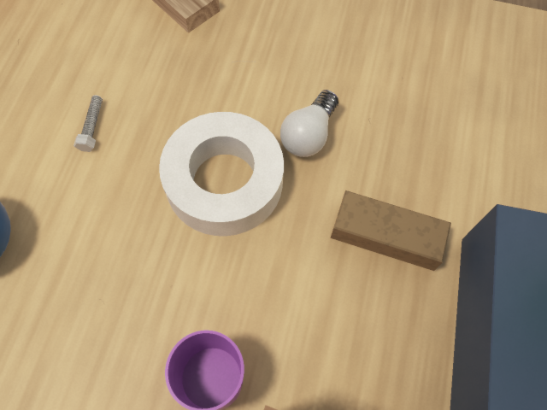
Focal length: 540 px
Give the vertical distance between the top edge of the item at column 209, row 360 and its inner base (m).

approximately 0.029 m

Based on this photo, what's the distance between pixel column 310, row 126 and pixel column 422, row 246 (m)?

approximately 0.079 m

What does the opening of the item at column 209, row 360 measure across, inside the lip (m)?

approximately 0.028 m

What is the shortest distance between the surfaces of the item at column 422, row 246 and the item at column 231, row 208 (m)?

approximately 0.031 m

